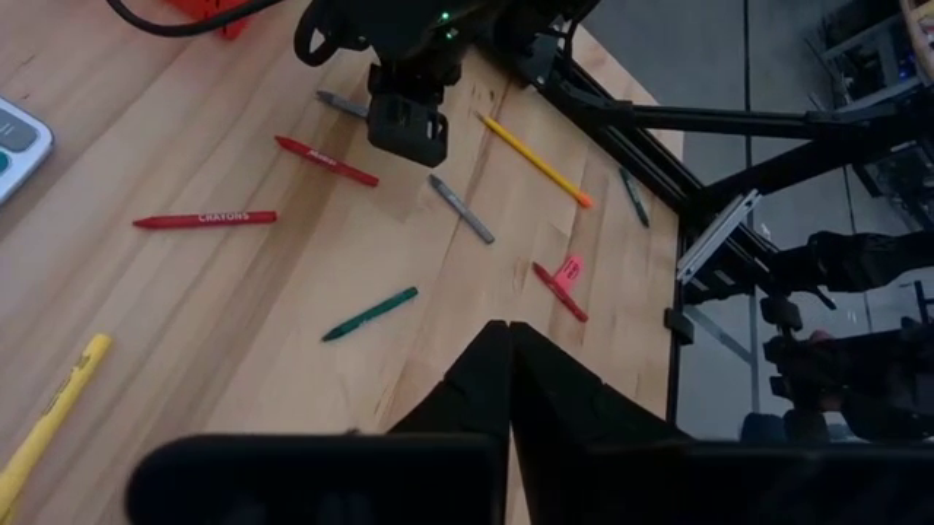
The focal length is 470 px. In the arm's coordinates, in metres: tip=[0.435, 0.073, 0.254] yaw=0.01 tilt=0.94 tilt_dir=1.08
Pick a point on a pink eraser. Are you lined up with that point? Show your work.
Pink eraser: at (569, 270)
Spot straight below the gripper: (266, 437)
Gap right in the picture ≈ 0.284 m
Gap up in the picture ≈ 0.189 m
Picture right, in the arm's axes = (cos(yaw), sin(yaw)) = (cos(0.01), sin(0.01)) = (1.000, 0.010)
Picture up, in the arm's axes = (-sin(yaw), cos(yaw)) = (-0.010, 1.000)
Move = gap right × picture right + gap up × picture up = 0.284 × (1.000, 0.010) + 0.189 × (-0.010, 1.000) = (0.282, 0.192) m
New position = tip + move = (0.435, 0.073) + (0.282, 0.192) = (0.717, 0.265) m
Length of the move = √(0.282² + 0.192²) = 0.341 m
Lined up (within 0.02 m)? 0.341 ≥ 0.02, so no
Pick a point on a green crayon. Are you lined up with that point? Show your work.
Green crayon: at (368, 312)
Spot straight below the gripper: (266, 437)
Gap right in the picture ≈ 0.059 m
Gap up in the picture ≈ 0.095 m
Picture right, in the arm's axes = (cos(yaw), sin(yaw)) = (cos(0.01), sin(0.01)) = (1.000, 0.010)
Picture up, in the arm's axes = (-sin(yaw), cos(yaw)) = (-0.010, 1.000)
Move = gap right × picture right + gap up × picture up = 0.059 × (1.000, 0.010) + 0.095 × (-0.010, 1.000) = (0.058, 0.096) m
New position = tip + move = (0.435, 0.073) + (0.058, 0.096) = (0.493, 0.169) m
Length of the move = √(0.058² + 0.096²) = 0.112 m
Lined up (within 0.02 m)? 0.112 ≥ 0.02, so no
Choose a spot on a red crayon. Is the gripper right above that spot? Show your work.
Red crayon: at (206, 219)
Spot straight below the gripper: (266, 437)
Gap right in the picture ≈ -0.066 m
Gap up in the picture ≈ 0.136 m
Picture right, in the arm's axes = (cos(yaw), sin(yaw)) = (cos(0.01), sin(0.01)) = (1.000, 0.010)
Picture up, in the arm's axes = (-sin(yaw), cos(yaw)) = (-0.010, 1.000)
Move = gap right × picture right + gap up × picture up = -0.066 × (1.000, 0.010) + 0.136 × (-0.010, 1.000) = (-0.067, 0.135) m
New position = tip + move = (0.435, 0.073) + (-0.067, 0.135) = (0.368, 0.208) m
Length of the move = √((-0.067)² + 0.135²) = 0.151 m
Lined up (within 0.02 m)? 0.151 ≥ 0.02, so no
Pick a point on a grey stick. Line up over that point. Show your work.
Grey stick: at (460, 207)
Spot straight below the gripper: (266, 437)
Gap right in the picture ≈ 0.136 m
Gap up in the picture ≈ 0.215 m
Picture right, in the arm's axes = (cos(yaw), sin(yaw)) = (cos(0.01), sin(0.01)) = (1.000, 0.010)
Picture up, in the arm's axes = (-sin(yaw), cos(yaw)) = (-0.010, 1.000)
Move = gap right × picture right + gap up × picture up = 0.136 × (1.000, 0.010) + 0.215 × (-0.010, 1.000) = (0.134, 0.216) m
New position = tip + move = (0.435, 0.073) + (0.134, 0.216) = (0.569, 0.289) m
Length of the move = √(0.134² + 0.216²) = 0.254 m
Lined up to begin with (within 0.02 m)? 0.254 ≥ 0.02, so no
